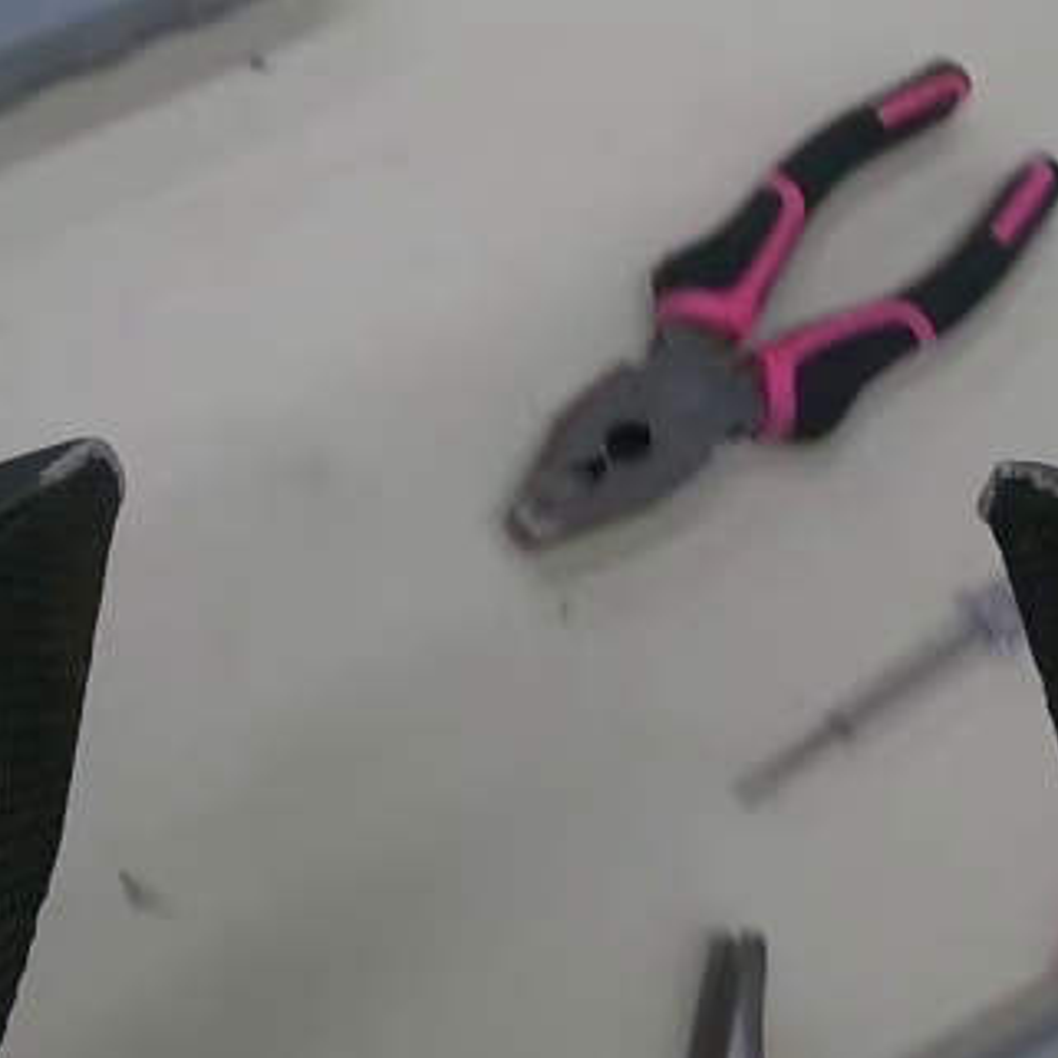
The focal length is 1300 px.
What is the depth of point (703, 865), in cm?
22.6
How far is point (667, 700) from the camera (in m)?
0.236
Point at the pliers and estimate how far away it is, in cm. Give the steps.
Position in the image: (654, 416)
Endpoints: (697, 245), (843, 415)
Apparent size = √((843 − 697)² + (415 − 245)²) = 224 px
Actual size ≈ 4.5 cm
Depth = focal length × actual size / apparent size = 1300 × 4.5 / 224 = 26.1 cm
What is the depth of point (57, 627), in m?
0.088
